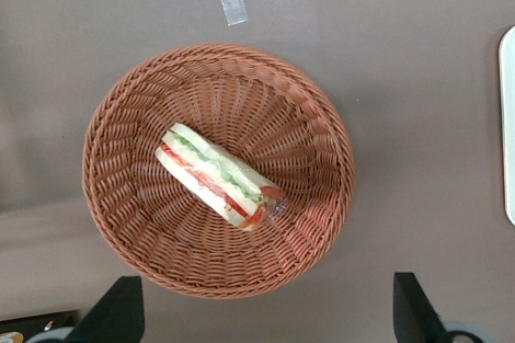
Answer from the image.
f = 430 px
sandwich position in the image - 221,176
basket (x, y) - 130,206
